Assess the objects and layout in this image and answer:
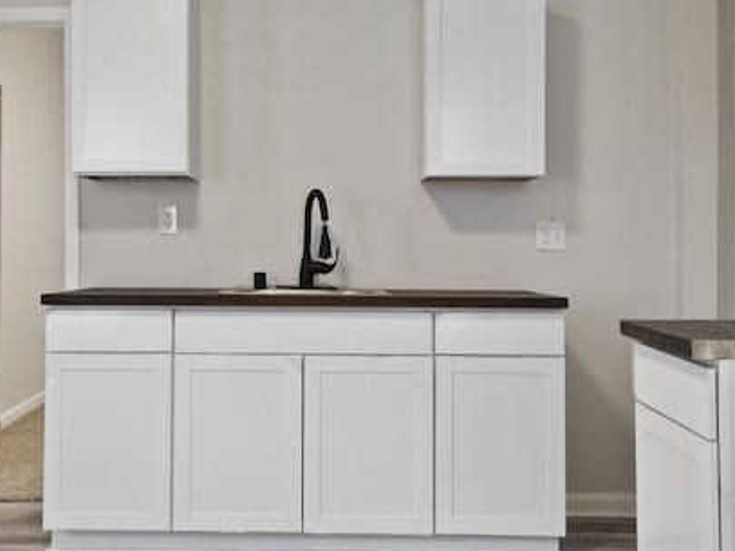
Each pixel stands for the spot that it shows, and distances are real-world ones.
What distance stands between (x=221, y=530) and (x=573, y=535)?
4.18ft

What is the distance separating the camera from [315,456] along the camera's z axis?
2943 mm

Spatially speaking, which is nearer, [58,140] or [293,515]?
[293,515]

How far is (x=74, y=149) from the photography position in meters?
3.20

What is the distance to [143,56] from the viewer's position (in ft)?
10.5

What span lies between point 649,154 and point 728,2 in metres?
0.71

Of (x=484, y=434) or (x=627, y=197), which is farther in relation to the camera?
(x=627, y=197)

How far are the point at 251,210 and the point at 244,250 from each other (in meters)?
0.16

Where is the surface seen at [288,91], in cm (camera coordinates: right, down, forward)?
(-31, -73, 354)

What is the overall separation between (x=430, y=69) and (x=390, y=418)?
4.14ft

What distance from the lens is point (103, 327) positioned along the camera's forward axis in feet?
9.65

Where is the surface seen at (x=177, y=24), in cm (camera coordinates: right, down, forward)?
(-68, -90, 320)

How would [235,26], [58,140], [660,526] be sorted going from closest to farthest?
[660,526]
[235,26]
[58,140]

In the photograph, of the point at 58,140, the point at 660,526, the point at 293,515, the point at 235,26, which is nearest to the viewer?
the point at 660,526

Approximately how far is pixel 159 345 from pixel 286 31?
138cm

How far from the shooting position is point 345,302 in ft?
9.61

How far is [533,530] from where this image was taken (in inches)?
117

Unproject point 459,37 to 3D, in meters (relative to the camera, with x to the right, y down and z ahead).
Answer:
(0.33, -0.86, 3.25)

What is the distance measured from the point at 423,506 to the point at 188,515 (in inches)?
30.3

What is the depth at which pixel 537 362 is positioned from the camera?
2970mm

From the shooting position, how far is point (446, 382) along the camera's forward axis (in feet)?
9.70

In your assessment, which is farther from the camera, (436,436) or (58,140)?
(58,140)

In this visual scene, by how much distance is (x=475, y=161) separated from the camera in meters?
3.29
